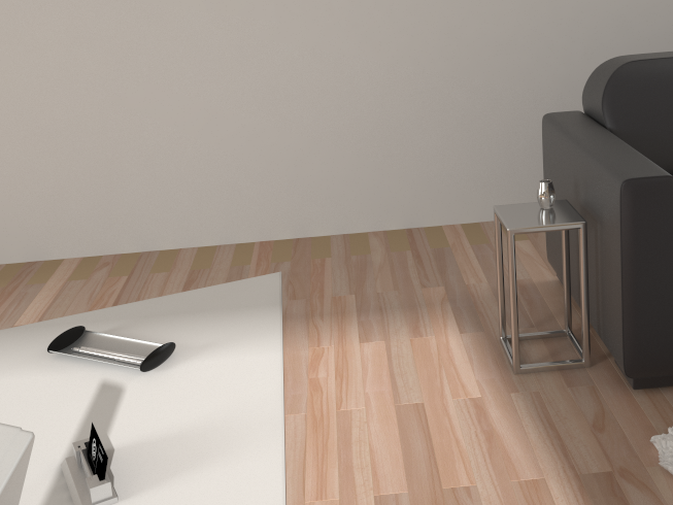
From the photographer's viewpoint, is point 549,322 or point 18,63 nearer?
point 549,322

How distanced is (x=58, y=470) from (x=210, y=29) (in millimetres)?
2847

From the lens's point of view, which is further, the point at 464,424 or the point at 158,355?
the point at 464,424

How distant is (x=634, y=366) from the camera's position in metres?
2.63

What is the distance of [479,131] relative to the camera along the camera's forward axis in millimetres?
4038

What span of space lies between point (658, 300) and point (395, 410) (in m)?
0.81

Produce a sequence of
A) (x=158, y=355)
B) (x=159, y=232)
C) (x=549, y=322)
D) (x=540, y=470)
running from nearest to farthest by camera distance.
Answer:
(x=158, y=355) → (x=540, y=470) → (x=549, y=322) → (x=159, y=232)

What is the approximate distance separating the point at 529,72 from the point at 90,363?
285 centimetres

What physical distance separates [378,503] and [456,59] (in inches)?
86.1

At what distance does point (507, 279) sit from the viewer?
354 centimetres

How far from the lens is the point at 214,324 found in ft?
5.57

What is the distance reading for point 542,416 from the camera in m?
2.62

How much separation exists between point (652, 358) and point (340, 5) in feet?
6.63

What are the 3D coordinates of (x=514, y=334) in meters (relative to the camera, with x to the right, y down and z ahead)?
(0.54, 0.24, 2.81)

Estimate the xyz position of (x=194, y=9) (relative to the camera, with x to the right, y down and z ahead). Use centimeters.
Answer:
(-62, -104, 383)

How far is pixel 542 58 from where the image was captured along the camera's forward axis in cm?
393

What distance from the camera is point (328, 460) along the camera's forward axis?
8.30 ft

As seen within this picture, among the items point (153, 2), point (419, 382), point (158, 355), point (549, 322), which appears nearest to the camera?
point (158, 355)

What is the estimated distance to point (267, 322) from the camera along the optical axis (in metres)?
1.68

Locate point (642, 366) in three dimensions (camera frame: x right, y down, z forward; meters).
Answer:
(0.87, 0.32, 2.63)

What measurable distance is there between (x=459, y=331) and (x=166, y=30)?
1815 millimetres

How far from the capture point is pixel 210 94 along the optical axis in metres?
3.96

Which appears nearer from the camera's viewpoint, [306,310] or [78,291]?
[306,310]
